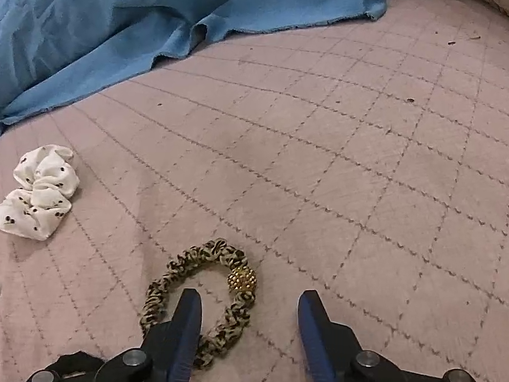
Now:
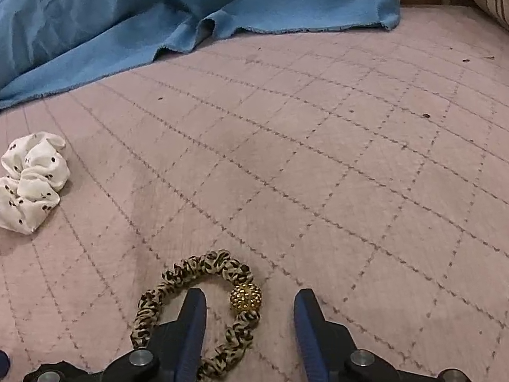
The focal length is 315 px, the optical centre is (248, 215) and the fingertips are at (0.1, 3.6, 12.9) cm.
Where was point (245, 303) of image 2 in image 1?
[241, 285]
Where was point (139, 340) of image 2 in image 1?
[147, 325]
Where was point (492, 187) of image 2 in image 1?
[477, 164]
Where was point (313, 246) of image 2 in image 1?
[304, 229]
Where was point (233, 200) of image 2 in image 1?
[230, 193]
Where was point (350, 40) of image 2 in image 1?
[338, 32]
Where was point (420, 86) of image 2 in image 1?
[405, 71]
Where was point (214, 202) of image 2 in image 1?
[212, 196]
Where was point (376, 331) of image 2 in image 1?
[364, 304]
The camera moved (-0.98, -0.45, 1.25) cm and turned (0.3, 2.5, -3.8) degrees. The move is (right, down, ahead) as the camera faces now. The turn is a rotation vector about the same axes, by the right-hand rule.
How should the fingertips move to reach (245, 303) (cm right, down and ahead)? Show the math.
In image 1: (241, 285)
Lens distortion: small
With the camera's turn undone = (241, 285) rotated by (-0.3, -2.5, 3.8) degrees = (223, 286)
Shift in x = 223 - 245 = -22 px
Pixels from centre = 223 - 248 = -25 px
Depth = (focal length * move right - pixels from centre * move ahead) / shift = (315 * (-0.98) - (-25) * 1.25) / (-22) = (-308.7 - (-31.25)) / (-22) = -277.45 / (-22) = 12.6 cm
Right of the camera = (x - centre x) * depth / focal length = (245 - 248) * 12.6 / 315 = -0.1 cm
Down from the camera = (y - centre y) * depth / focal length = (303 - 215) * 12.6 / 315 = 3.5 cm
From the fingertips = (right, down, depth) - fingertips = (-0.1, 3.5, 12.6) - (0.1, 3.6, 12.9) = (-0.2, -0.1, -0.3) cm
Between the fingers? yes
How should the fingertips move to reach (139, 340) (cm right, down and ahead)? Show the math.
In image 1: (147, 325)
Lens distortion: too large to triangulate
Depth ≈ 11.9 cm
Right of the camera ≈ -4.6 cm
Down from the camera ≈ 5.2 cm
From the fingertips = (right, down, depth) - fingertips = (-4.6, 5.2, 11.9) - (0.1, 3.6, 12.9) = (-4.7, 1.6, -1.0) cm
Between the fingers? maybe
